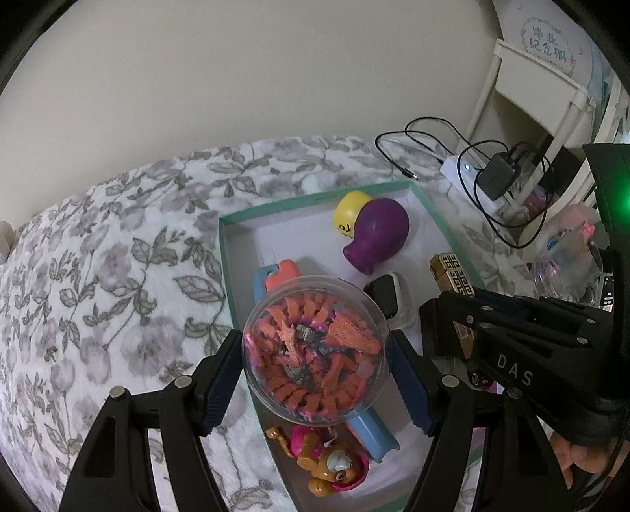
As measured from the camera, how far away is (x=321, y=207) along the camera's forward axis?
255mm

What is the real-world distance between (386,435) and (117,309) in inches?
10.69

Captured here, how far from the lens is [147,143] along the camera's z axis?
30.7cm

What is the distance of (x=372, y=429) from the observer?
0.416ft

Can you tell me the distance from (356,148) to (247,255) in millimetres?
249

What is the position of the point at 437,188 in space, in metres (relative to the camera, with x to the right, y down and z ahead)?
(0.182, -0.122, 0.309)

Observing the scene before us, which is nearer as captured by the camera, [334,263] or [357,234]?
[357,234]

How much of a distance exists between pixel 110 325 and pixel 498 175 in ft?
1.662

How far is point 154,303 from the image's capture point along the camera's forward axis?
20.1 cm

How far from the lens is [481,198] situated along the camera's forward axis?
0.282 m

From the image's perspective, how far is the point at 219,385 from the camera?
3.04 inches

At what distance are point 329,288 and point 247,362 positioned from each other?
0.051m

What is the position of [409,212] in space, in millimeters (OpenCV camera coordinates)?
(116, -72, 273)

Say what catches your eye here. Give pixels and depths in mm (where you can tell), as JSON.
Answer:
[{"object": "white-strapped watch", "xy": [388, 299], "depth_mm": 172}, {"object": "purple bulb-shaped toy", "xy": [378, 236], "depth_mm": 197}, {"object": "yellow ball", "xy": [349, 213], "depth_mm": 215}, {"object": "floral bedspread", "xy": [118, 256], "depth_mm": 224}, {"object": "blue-and-orange toy", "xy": [276, 276]}, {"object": "clear round capsule", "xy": [313, 351]}]

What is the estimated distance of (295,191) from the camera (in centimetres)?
27.4

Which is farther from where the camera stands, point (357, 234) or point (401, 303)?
point (357, 234)

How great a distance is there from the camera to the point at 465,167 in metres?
0.299

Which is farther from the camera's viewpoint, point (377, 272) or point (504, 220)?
point (504, 220)
